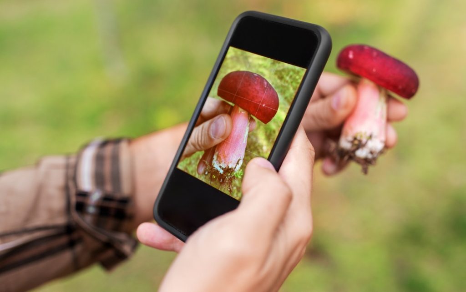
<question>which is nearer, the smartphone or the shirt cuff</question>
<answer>The smartphone</answer>
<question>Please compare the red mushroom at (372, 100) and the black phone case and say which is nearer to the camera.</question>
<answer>The black phone case</answer>
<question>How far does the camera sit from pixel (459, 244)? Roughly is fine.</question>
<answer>Approximately 461 millimetres</answer>
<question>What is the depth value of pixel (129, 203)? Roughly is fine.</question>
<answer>Approximately 380 millimetres</answer>
